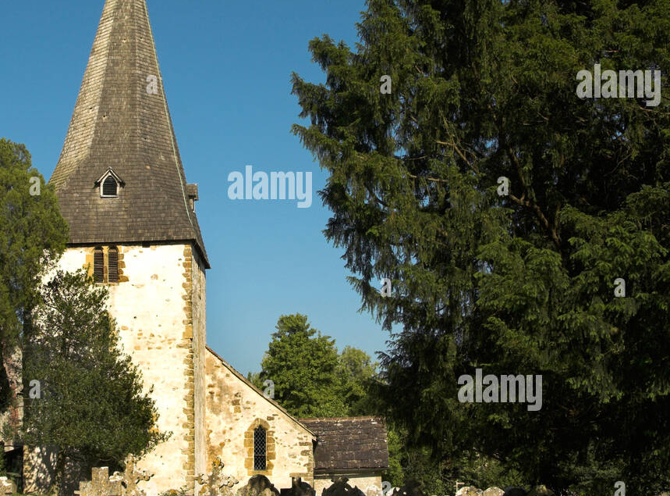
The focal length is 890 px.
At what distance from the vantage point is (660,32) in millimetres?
12955

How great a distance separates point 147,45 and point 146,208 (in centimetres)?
695

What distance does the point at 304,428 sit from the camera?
32349mm

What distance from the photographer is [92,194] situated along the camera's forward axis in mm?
31504

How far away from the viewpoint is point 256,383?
73.9m

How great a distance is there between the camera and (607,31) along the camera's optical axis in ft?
44.9

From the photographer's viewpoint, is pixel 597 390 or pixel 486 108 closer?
pixel 597 390

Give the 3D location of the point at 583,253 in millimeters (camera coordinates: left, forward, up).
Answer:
(-3383, 12529, -70)

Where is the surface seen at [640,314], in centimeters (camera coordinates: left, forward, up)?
(-410, 1240, -89)

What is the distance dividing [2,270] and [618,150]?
847 inches

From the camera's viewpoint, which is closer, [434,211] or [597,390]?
[597,390]

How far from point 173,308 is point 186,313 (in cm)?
46

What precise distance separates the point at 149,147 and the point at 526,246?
68.9ft

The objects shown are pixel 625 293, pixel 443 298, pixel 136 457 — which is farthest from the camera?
pixel 136 457

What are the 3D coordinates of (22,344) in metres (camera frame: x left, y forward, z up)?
(10.75, 30.18, -3.31)

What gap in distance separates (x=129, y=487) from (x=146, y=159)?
64.2ft

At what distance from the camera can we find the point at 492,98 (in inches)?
631

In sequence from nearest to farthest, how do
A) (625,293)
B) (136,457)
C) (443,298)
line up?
(625,293) < (443,298) < (136,457)

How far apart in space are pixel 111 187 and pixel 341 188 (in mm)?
17575

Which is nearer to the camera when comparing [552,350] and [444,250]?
[552,350]

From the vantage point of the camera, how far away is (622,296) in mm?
12423

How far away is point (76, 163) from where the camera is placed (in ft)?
106

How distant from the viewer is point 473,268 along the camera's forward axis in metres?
15.2
